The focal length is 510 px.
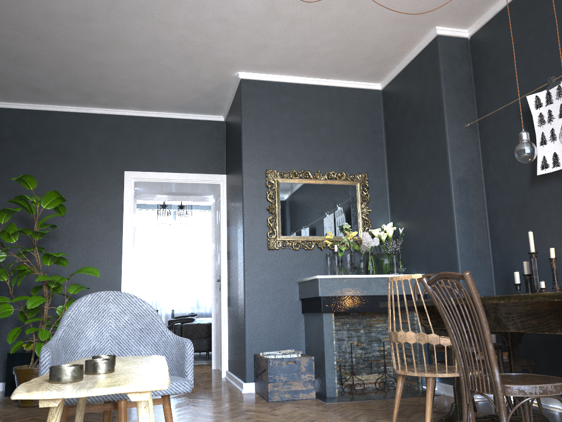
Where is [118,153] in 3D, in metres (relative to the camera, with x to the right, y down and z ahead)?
(-1.83, -0.64, 5.70)

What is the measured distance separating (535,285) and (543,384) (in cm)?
142

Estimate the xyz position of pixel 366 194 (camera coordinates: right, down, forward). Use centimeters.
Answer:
(86, -16, 508)

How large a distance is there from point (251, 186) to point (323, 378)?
185cm

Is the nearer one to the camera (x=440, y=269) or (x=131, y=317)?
(x=131, y=317)

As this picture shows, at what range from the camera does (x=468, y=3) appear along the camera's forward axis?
13.0 feet

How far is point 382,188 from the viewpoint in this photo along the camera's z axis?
202 inches

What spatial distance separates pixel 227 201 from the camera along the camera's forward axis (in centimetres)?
574

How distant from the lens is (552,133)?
331 centimetres

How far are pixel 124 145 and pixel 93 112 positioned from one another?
1.65ft

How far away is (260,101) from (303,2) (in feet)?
4.19

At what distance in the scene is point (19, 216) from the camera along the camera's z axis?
5.32 meters

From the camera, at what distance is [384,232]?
5048 mm

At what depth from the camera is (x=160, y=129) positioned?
5874 millimetres

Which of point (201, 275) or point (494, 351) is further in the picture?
point (201, 275)

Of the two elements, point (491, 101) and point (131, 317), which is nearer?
point (131, 317)

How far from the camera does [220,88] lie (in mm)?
5320

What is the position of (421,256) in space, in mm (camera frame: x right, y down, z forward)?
(1245, 405, 4489)

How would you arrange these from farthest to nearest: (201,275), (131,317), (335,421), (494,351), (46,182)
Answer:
(201,275)
(46,182)
(335,421)
(131,317)
(494,351)

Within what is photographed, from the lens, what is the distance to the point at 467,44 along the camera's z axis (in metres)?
4.37

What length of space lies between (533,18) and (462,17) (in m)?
0.65

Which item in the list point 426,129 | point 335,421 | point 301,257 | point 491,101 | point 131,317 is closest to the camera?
point 131,317

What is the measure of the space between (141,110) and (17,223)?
1.80 m
